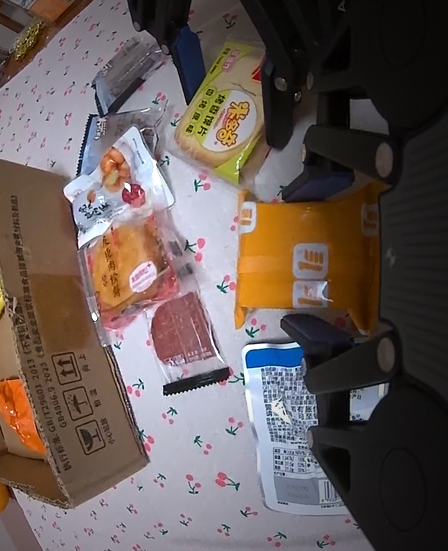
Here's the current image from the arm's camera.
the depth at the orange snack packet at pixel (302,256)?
Looking through the camera, the orange snack packet at pixel (302,256) is about 142 mm away.
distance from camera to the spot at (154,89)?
The spot at (154,89) lies at roughly 228 mm from the camera.
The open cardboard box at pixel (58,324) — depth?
From the viewpoint of this photo, the open cardboard box at pixel (58,324) is 203 mm away.
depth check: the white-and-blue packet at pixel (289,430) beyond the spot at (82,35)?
No.
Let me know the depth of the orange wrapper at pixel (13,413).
Along the camera's viewing axis, the orange wrapper at pixel (13,413) is 253 mm out.
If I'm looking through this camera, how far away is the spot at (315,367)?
The spot at (315,367) has a depth from the camera of 93 mm.
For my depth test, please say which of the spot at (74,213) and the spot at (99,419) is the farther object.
Of the spot at (74,213) and the spot at (99,419), the camera is farther from the spot at (74,213).
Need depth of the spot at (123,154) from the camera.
The spot at (123,154) lies at roughly 212 mm from the camera.
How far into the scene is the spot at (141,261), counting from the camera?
From the lens, the spot at (141,261) is about 191 mm away.
